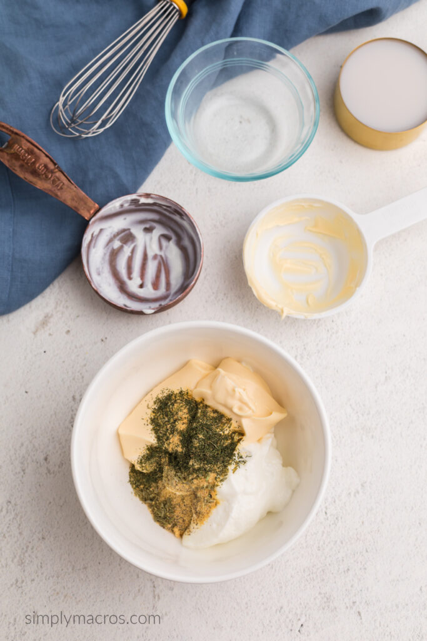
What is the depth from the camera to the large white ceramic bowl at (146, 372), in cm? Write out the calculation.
Edge pixels: (200, 321), (200, 584)
Physical span across the line of sight ≈ 14.6 cm
Apparent span = 584 - 321 = 263 px
Focal length ≈ 920 px
Depth = focal length × physical span / apparent span = 920 × 14.6 / 263 = 51.1 cm
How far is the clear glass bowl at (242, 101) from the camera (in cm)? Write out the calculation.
Edge pixels: (164, 111), (320, 111)
Physical span across the line of sight ≈ 9.9 cm
Apparent span = 320 - 164 = 156 px
Depth = focal length × physical span / apparent span = 920 × 9.9 / 156 = 58.4 cm
